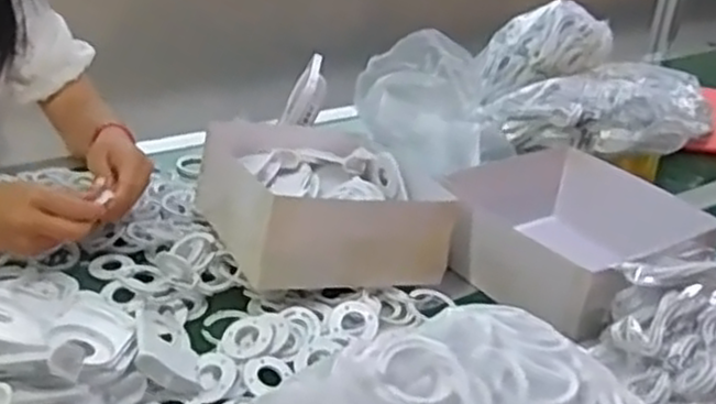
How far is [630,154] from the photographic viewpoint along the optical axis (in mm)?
1063

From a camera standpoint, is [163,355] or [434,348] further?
[163,355]

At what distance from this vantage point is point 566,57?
1.215m

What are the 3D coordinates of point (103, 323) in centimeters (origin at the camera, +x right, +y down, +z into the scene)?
(-20.4, 9.6, 63.1)

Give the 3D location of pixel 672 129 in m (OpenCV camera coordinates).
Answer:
(0.386, -0.092, 1.007)

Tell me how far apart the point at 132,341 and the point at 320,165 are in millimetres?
317

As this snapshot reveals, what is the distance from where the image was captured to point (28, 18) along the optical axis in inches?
40.42

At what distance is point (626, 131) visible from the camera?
3.391 ft

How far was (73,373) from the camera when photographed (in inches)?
21.99

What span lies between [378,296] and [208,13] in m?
1.455

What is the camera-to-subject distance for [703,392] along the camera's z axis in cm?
63.9

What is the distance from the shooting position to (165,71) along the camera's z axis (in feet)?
6.680

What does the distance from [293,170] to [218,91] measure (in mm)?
1405

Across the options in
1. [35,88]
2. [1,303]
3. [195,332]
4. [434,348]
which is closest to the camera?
[434,348]

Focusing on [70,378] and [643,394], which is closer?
[70,378]

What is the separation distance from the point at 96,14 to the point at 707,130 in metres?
1.355

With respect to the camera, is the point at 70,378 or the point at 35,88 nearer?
the point at 70,378

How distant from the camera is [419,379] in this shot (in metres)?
0.526

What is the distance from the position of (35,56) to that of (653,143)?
818mm

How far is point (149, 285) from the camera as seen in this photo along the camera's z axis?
779 millimetres

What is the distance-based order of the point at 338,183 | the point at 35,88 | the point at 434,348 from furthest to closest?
the point at 35,88, the point at 338,183, the point at 434,348

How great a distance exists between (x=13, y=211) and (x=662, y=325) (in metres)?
0.569

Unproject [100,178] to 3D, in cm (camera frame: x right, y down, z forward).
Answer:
(-26.1, -2.4, 78.6)
